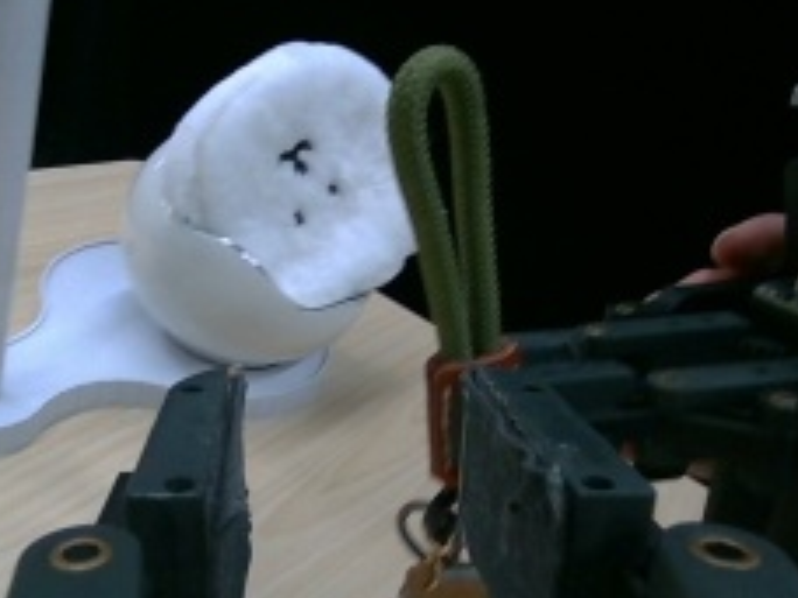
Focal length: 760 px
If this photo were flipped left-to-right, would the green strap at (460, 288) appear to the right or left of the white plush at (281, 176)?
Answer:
left
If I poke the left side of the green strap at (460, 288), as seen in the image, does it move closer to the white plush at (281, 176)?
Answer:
no
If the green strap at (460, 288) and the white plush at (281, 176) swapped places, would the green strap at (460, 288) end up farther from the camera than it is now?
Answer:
yes
